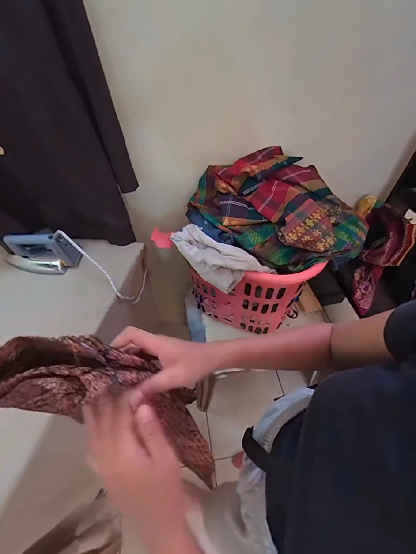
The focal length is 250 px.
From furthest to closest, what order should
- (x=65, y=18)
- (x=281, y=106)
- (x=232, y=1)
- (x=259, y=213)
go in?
(x=259, y=213) > (x=281, y=106) > (x=65, y=18) > (x=232, y=1)

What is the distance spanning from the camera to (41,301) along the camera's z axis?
93.8 cm

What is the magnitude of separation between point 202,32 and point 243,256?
1.559ft

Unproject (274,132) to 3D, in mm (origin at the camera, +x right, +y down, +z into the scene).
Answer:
(190, -409, 713)

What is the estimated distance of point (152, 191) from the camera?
891mm

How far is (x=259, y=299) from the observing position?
74.5 cm

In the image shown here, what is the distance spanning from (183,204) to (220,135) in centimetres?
26.8

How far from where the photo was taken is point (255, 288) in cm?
70.1

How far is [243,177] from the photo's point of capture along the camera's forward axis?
2.333 feet

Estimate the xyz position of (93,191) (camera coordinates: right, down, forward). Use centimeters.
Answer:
(-31.2, -23.2, 68.3)

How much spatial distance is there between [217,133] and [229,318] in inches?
24.54

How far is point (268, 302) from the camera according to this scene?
29.55 inches

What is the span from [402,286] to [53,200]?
104.2 centimetres

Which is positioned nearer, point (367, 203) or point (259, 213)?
point (259, 213)

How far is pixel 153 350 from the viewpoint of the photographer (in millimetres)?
295

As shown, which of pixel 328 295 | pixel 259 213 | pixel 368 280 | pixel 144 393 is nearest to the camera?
pixel 144 393

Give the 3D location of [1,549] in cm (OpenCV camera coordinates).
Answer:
(-35.9, 47.7, 43.8)

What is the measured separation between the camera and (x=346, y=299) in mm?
1312

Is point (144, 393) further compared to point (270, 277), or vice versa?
point (270, 277)

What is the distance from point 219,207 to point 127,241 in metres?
0.311

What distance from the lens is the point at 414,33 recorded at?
0.377 m

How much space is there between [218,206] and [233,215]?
0.076m

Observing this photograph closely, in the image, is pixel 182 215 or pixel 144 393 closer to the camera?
pixel 144 393
